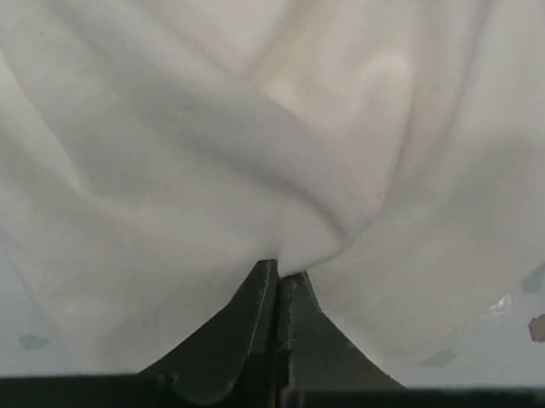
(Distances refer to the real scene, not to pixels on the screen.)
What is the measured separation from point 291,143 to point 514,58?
69mm

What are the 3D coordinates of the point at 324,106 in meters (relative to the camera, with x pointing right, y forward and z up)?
(0.014, 0.140, 0.026)

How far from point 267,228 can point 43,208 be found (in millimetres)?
60

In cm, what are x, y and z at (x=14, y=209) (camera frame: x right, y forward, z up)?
(-6.9, 14.4, -0.1)

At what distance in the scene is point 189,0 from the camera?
13.6cm

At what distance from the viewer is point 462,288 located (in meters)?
0.156

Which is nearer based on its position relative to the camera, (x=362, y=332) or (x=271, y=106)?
(x=271, y=106)

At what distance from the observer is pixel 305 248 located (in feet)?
0.463

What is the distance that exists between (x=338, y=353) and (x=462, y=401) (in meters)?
0.054

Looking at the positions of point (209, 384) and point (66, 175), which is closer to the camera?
point (209, 384)

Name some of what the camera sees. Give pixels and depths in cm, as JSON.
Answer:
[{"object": "cloth", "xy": [275, 66], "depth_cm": 14.1}]

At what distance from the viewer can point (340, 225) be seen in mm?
140

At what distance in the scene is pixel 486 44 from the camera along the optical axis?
0.139 meters

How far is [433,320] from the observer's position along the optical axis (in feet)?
0.521

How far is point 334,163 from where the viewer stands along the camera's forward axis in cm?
13.6

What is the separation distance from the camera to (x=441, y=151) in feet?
0.468

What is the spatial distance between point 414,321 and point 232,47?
97 millimetres

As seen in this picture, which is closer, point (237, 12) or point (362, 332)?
point (237, 12)
